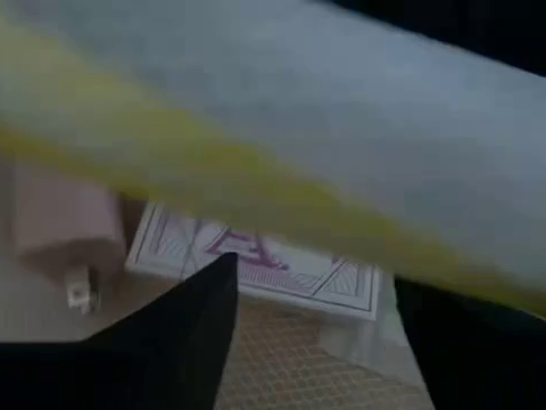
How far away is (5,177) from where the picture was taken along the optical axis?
15.5cm

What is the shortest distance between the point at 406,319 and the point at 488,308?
2.9 cm

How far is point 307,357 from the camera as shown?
14.0 centimetres

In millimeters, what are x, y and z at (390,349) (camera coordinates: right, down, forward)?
(47, 57, 145)

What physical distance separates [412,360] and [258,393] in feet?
0.202

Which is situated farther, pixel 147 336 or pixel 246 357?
pixel 246 357

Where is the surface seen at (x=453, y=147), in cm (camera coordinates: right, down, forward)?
(3.0, -1.0, 6.2)

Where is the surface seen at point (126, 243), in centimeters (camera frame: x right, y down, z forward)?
(-5.9, 1.5, 14.9)

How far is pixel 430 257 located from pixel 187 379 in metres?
0.049

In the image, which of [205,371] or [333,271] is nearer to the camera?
[205,371]

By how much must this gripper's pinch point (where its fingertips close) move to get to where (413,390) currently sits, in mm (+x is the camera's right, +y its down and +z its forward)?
(41, 52, 30)

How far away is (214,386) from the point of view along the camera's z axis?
0.275ft

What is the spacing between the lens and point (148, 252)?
0.148 metres

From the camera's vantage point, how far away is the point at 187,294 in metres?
0.077

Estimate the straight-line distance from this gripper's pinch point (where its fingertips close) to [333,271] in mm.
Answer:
45

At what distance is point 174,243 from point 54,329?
52 mm

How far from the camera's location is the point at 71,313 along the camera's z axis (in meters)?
0.138

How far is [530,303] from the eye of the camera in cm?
6.8

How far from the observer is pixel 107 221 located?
0.491 feet

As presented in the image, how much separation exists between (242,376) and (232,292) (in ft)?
0.186

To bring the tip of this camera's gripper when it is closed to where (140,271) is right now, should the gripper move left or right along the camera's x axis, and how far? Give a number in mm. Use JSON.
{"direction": "left", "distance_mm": 64}

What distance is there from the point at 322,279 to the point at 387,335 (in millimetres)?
34

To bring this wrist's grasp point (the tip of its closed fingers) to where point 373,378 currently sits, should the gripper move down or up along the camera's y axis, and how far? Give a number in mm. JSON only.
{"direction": "down", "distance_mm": 47}

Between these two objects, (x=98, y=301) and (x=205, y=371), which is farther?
(x=98, y=301)

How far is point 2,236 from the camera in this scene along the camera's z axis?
14.5 centimetres
